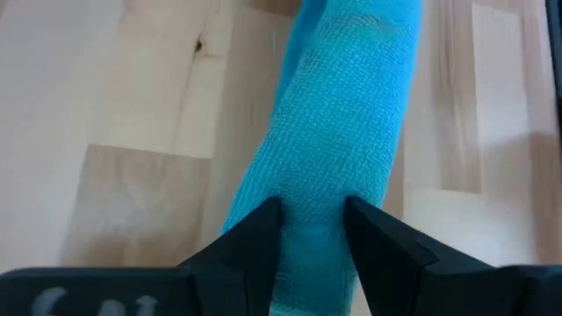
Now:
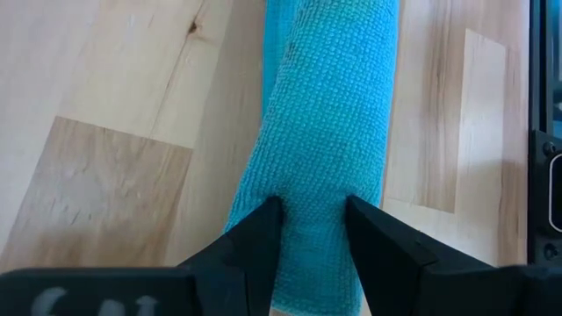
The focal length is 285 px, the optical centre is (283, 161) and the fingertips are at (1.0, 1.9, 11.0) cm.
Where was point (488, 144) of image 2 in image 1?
[511, 118]
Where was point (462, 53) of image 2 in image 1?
[470, 30]
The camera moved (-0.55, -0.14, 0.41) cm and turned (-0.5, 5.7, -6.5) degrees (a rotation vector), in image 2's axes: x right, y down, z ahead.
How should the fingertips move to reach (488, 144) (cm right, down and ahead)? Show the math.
In image 1: (511, 118)
Lens distortion: small
Corrected for the turn = (511, 118) rotated by (0.5, -5.7, 6.5) degrees = (471, 141)
Shift in x = 471 - 488 = -17 px
Pixels from centre = 471 - 283 = 188 px
Depth = (focal length * move right - pixels from centre * move ahead) / shift = (285 * (-0.55) - 188 * 0.41) / (-17) = (-156.75 - 77.08) / (-17) = -233.83 / (-17) = 13.8 cm
Right of the camera: about 10.1 cm
Down from the camera: about -0.8 cm
From the fingertips = (right, down, depth) - fingertips = (10.1, -0.8, 13.8) - (1.0, 1.9, 11.0) = (9.1, -2.7, 2.8) cm
Would the fingertips close on that exact spot? no
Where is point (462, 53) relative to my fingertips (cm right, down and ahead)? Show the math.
In image 1: (470, 30)
Lens distortion: small
Corrected for the turn = (470, 30) rotated by (0.5, -5.7, 6.5) degrees = (445, 54)
Shift in x = 445 - 462 = -17 px
Pixels from centre = 445 - 283 = 162 px
Depth = (focal length * move right - pixels from centre * move ahead) / shift = (285 * (-0.55) - 162 * 0.41) / (-17) = (-156.75 - 66.42) / (-17) = -223.17 / (-17) = 13.1 cm
Right of the camera = (x - centre x) * depth / focal length = (462 - 283) * 13.1 / 285 = 8.2 cm
Down from the camera = (y - centre y) * depth / focal length = (53 - 161) * 13.1 / 285 = -5.0 cm
From the fingertips = (right, down, depth) - fingertips = (8.2, -5.0, 13.1) - (1.0, 1.9, 11.0) = (7.2, -6.9, 2.1) cm
Would the fingertips close on that exact spot? no
